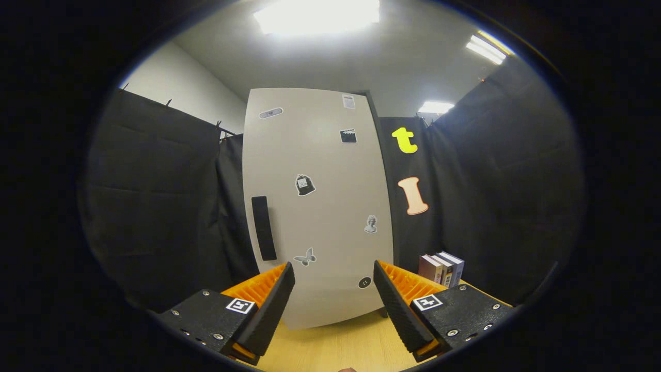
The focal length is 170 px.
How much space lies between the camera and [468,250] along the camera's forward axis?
0.791 metres

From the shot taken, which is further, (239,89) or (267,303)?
(239,89)

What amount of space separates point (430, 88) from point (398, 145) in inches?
67.12

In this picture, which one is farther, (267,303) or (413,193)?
(413,193)

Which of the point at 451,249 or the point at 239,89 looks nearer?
the point at 451,249

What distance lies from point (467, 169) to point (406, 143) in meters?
0.593

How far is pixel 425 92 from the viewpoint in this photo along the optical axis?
187.1 centimetres

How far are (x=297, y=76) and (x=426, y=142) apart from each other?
1.684m

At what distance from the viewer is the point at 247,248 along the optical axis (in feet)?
2.972

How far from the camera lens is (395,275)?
4.41 inches

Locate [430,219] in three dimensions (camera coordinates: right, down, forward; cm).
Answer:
(72.4, 23.4, 111.6)

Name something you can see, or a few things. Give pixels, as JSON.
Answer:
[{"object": "cabinet door", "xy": [317, 206]}, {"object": "wooden counter", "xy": [335, 346]}, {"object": "dark vertical handle", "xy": [263, 228]}]

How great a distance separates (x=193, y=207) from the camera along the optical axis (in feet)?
2.491

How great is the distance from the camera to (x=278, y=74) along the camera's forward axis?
4.695 ft

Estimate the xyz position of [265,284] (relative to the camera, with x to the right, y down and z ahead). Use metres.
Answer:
(-0.051, 0.079, 0.101)

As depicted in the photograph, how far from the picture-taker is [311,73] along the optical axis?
1514 millimetres

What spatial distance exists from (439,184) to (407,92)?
1.857m

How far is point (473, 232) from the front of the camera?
776 millimetres
